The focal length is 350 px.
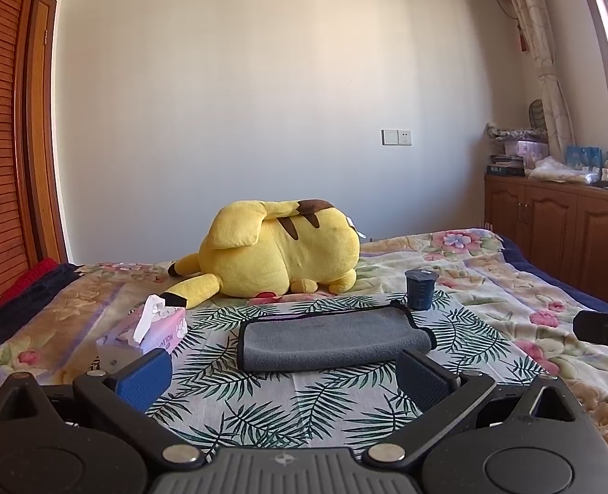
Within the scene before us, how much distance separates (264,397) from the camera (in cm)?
40.1

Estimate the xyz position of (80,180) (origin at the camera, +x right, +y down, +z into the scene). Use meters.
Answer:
(-1.235, -0.392, 1.633)

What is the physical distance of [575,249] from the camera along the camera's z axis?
1.184 metres

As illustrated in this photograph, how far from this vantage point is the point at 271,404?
0.388 meters

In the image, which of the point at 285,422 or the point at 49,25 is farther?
the point at 49,25

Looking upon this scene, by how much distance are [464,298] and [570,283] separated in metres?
0.976

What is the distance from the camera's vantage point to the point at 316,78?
5.488 feet

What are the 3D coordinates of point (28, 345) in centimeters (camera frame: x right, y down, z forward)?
(-51.0, 17.4, 47.8)

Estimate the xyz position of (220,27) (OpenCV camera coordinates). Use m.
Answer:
(-0.419, -1.174, 1.545)

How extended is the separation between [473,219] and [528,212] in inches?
17.56

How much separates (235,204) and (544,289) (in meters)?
0.798

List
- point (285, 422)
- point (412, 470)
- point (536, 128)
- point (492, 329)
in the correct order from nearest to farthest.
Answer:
point (412, 470) → point (285, 422) → point (492, 329) → point (536, 128)

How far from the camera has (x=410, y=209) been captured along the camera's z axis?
1889 millimetres

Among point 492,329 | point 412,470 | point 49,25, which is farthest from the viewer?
point 49,25

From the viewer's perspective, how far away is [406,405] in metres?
0.372

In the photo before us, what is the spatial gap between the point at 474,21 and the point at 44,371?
253.8cm

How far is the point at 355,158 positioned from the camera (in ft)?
5.881

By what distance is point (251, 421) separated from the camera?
0.357m

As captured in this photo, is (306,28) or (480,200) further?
(480,200)

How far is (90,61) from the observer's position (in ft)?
4.857

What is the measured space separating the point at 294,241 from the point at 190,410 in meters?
0.502

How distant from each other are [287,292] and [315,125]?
3.857ft

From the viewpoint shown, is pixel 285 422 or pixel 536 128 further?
pixel 536 128
